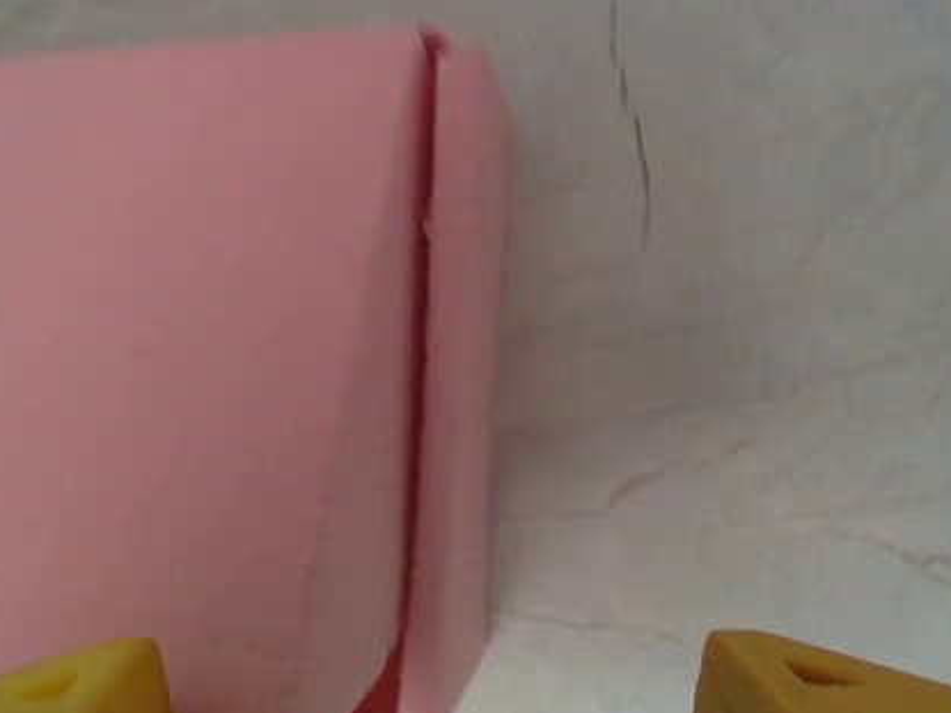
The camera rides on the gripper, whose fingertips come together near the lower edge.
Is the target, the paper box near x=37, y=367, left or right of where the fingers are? left
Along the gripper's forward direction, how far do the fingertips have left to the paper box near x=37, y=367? 1.6 inches
